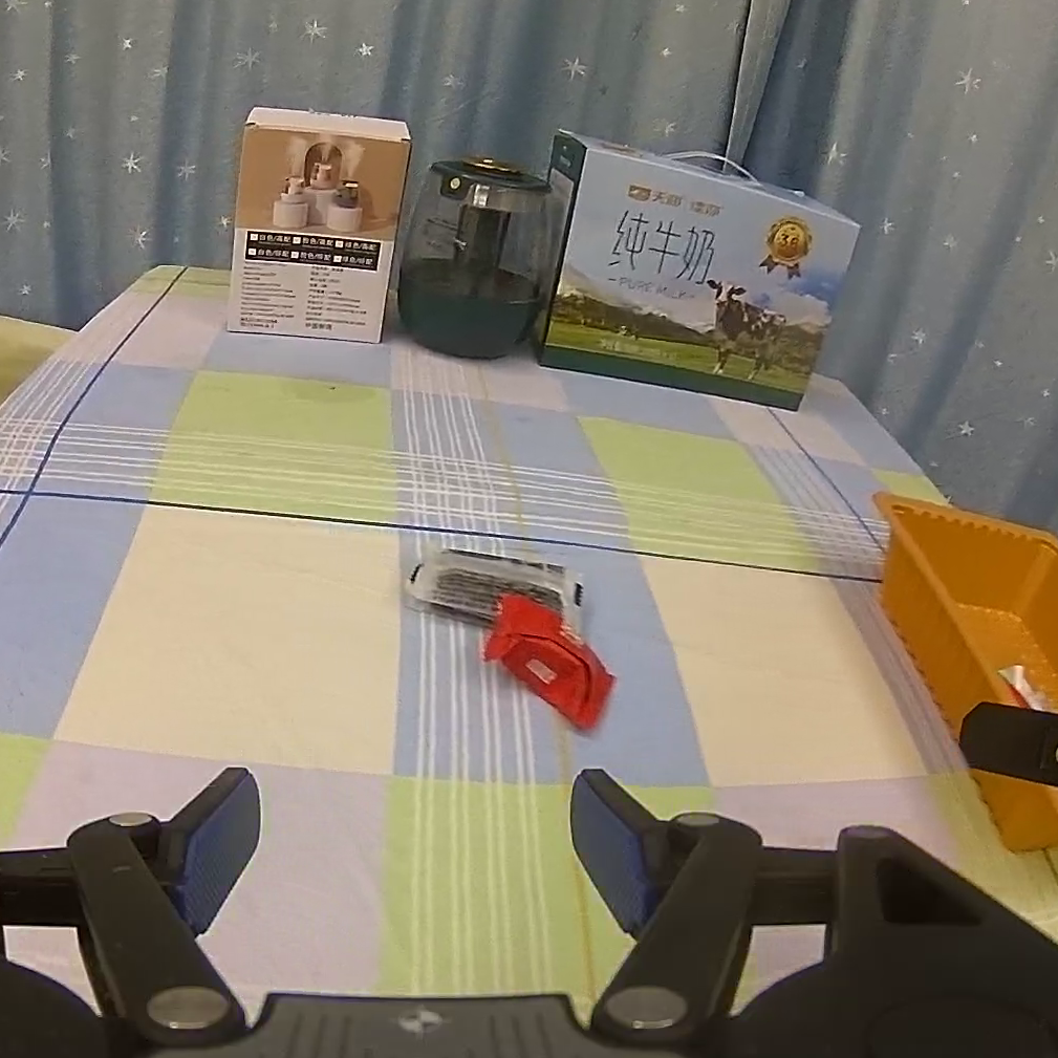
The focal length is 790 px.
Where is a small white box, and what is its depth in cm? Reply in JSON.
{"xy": [319, 201], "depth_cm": 56.6}
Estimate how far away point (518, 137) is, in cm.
82.2
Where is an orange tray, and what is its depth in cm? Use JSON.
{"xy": [976, 595], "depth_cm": 48.0}
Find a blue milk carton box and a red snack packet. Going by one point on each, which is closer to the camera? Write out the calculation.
Blue milk carton box: pixel (691, 277), depth: about 61.5 cm
Red snack packet: pixel (529, 642), depth: about 35.4 cm
Depths: 35.4 < 61.5
Closer: red snack packet
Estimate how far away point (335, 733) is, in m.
0.333
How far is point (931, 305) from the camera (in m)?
0.748
